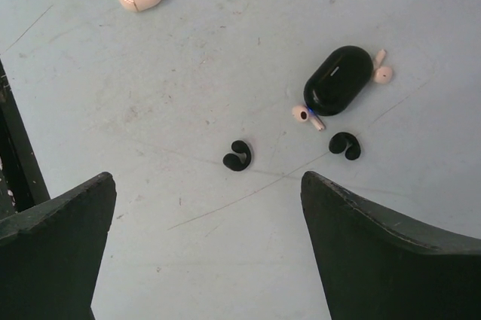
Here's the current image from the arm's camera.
range to the white earbud located at (384, 71) from gripper tips: 21.0 centimetres.
